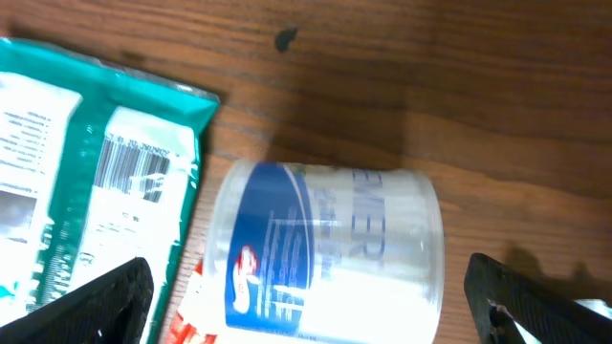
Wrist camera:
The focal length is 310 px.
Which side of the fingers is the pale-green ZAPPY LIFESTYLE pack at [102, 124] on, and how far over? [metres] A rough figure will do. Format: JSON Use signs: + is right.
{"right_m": -0.11}
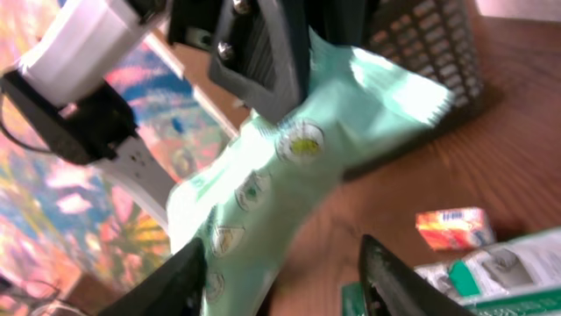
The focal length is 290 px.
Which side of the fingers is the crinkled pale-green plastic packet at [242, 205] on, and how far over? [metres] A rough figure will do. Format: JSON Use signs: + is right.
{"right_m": -0.01}
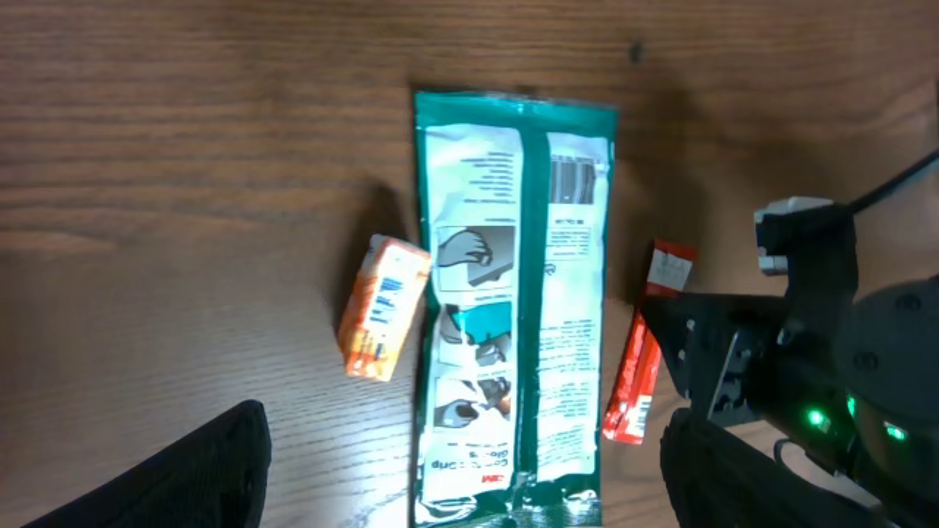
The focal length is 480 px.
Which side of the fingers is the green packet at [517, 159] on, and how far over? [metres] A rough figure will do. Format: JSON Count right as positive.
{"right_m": 0.03}
